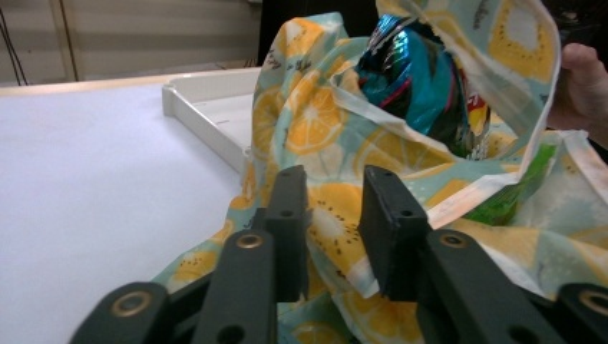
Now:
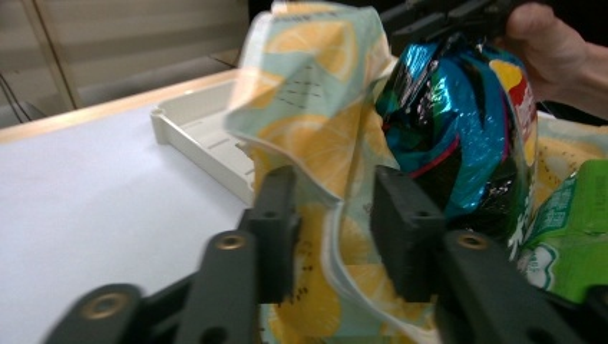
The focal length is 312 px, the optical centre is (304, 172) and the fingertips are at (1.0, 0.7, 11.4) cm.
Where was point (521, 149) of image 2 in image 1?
[464, 112]
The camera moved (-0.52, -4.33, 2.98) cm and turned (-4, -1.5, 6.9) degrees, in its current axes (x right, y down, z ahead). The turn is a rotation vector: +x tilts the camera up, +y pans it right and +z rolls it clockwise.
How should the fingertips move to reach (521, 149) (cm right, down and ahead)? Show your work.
Match in image 1: (464, 112)
Lens distortion: small
Without the rotation = (464, 112) rotated by (4, 1.5, -6.9) degrees = (467, 68)
Parallax in y = 68 - 149 = -81 px
Pixels from centre = 68 - 172 = -104 px
Depth = (focal length * move down - pixels from centre * move ahead) / parallax = (312 * (-4.33) - (-104) * 2.98) / (-81) = (-1350.96 - (-309.92)) / (-81) = -1041.04 / (-81) = 12.9 cm
Right of the camera = (x - centre x) * depth / focal length = (521 - 304) * 12.9 / 312 = 9.0 cm
Down from the camera = (y - centre y) * depth / focal length = (149 - 172) * 12.9 / 312 = -1.0 cm
Offset = (right, down, depth) - fingertips = (9.0, -1.0, 12.9) - (1.0, 0.7, 11.4) = (8.0, -1.7, 1.5) cm
If I closed now, would that point be between the fingertips? no
